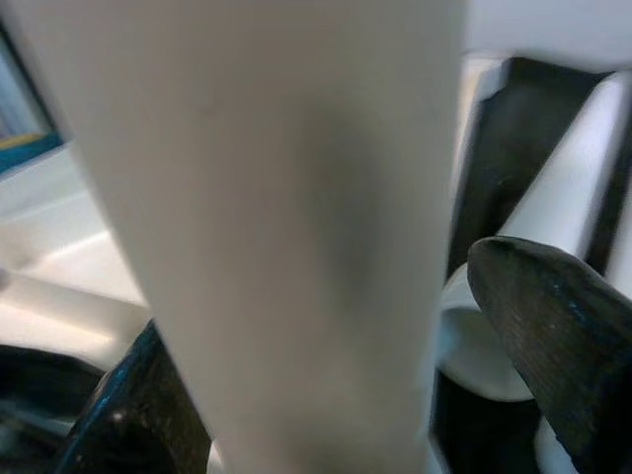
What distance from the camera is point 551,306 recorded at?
0.07 m

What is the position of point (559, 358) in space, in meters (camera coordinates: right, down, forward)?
(0.041, 0.021, 0.067)

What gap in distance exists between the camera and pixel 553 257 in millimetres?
74

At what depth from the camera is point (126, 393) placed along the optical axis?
0.06m

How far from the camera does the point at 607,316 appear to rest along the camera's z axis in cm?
6.1

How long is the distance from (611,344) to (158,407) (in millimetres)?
70

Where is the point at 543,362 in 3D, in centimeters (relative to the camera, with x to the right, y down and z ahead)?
(4.0, 2.3, 7.1)

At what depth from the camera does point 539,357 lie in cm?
7.2

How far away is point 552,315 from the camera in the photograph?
69 millimetres

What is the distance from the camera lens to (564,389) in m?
0.07

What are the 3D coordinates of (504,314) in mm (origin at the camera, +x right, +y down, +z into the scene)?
(39, 17, 84)

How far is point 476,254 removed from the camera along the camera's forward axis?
9.6cm

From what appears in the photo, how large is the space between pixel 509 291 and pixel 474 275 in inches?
0.60

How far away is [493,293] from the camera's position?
88 mm
